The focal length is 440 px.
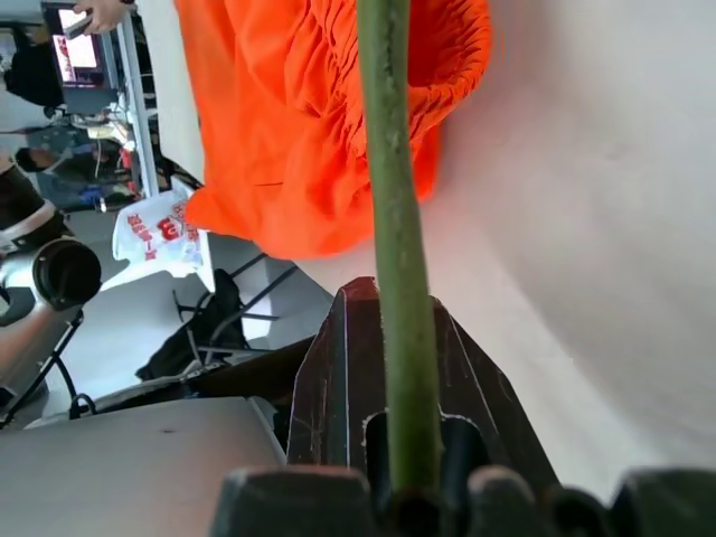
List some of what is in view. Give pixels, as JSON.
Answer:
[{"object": "thin green wire", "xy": [392, 225]}]

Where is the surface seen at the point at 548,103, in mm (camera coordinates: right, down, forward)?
(53, -45, 120)

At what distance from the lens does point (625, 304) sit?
110mm

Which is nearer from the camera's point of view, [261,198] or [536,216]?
[536,216]

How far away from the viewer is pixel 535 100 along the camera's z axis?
0.123 m

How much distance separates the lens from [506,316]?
0.146 metres

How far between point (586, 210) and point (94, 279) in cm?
41.3

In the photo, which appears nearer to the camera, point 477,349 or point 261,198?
point 477,349

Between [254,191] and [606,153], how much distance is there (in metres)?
0.200

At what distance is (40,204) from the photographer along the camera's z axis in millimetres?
382

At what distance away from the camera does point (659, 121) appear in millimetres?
97

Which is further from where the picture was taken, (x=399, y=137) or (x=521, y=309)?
(x=521, y=309)

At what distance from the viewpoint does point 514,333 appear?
14.3 cm

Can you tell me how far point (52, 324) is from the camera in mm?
383

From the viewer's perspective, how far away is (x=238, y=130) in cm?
26.7

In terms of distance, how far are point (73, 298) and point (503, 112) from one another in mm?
392

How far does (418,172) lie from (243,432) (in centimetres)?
20.2

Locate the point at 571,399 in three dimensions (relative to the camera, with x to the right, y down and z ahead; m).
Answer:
(0.064, 0.039, 0.129)
